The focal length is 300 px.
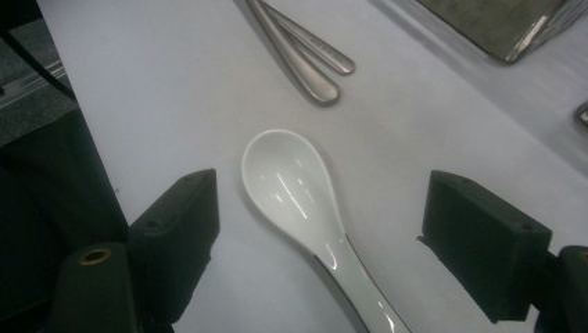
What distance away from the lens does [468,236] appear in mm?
78

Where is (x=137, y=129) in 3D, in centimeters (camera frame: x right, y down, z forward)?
(-10.2, -2.4, 19.7)

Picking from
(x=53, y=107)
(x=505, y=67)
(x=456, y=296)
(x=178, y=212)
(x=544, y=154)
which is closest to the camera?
(x=178, y=212)

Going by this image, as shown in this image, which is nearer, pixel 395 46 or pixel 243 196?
pixel 243 196

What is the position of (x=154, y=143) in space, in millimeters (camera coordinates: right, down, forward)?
(-88, -15, 191)

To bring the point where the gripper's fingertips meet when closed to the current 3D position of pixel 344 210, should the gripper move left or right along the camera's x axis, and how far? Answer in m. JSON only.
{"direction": "right", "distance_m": 0.019}

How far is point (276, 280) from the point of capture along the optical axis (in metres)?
0.15

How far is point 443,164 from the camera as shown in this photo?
169 millimetres

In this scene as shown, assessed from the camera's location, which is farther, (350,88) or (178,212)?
(350,88)

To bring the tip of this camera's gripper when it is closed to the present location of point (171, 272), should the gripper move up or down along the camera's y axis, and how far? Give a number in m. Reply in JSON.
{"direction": "down", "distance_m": 0.017}

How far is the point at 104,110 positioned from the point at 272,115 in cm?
11.8

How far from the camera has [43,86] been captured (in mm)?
1081

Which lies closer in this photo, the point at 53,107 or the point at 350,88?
the point at 350,88

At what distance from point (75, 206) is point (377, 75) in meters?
0.25

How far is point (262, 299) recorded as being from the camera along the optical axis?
14.8 centimetres

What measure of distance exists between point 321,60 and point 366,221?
0.376 ft

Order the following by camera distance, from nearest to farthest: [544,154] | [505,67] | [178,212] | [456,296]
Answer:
[178,212] → [456,296] → [544,154] → [505,67]

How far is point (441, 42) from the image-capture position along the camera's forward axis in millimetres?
205

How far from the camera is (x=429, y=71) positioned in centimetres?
19.6

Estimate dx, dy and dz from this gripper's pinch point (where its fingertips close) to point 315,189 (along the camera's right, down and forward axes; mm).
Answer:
(3, 6, 49)

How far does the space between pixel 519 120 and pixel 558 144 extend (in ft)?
0.08

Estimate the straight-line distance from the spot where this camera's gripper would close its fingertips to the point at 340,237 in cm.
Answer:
5.2

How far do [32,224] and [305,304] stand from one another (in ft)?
0.72

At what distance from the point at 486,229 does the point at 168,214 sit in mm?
76

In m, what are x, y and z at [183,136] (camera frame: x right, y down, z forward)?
(-0.070, -0.019, 0.191)

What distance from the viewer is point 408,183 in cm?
16.6

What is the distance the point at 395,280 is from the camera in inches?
5.77
